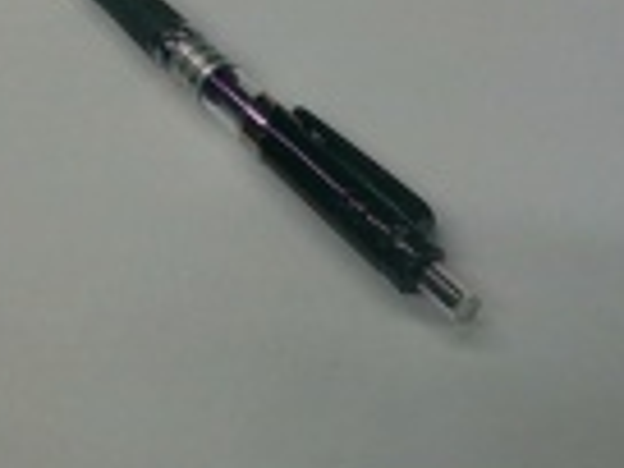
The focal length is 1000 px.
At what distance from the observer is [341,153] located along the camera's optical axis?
191 mm

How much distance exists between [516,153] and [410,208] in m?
0.025

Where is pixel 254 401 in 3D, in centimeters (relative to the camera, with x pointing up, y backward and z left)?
(-2.9, -17.9, 1.0)

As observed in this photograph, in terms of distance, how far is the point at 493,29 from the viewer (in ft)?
0.678

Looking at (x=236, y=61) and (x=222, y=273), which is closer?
(x=222, y=273)

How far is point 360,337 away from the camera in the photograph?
0.180m

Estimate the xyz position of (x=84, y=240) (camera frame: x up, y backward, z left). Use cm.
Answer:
(-0.1, -20.7, 4.7)

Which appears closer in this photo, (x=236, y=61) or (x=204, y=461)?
(x=204, y=461)

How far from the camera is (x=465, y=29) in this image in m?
0.209

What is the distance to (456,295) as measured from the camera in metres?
0.172

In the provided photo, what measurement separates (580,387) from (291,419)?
0.160 feet

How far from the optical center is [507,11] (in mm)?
208

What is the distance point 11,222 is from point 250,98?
0.059 meters

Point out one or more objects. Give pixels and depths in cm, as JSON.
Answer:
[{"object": "black pen", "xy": [282, 135], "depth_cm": 19.5}]

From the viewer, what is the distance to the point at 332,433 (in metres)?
0.172

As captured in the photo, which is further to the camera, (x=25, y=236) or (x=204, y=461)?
(x=25, y=236)

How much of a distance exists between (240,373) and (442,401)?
0.121ft

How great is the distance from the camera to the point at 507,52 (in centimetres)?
20.3
